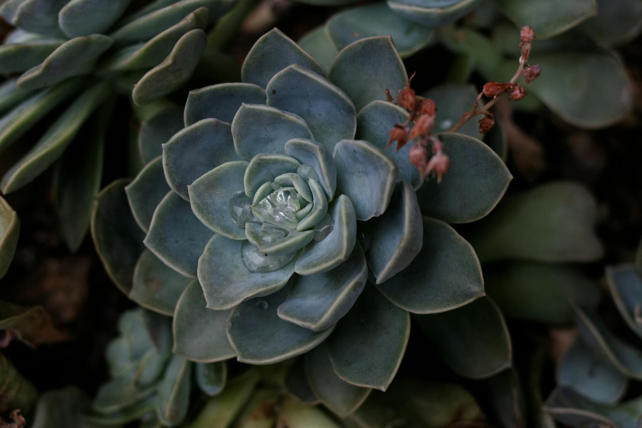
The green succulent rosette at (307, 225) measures 5 inches across.
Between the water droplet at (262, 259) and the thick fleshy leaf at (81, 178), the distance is 3 inches.
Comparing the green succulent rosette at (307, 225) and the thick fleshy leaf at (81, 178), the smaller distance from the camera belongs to the green succulent rosette.
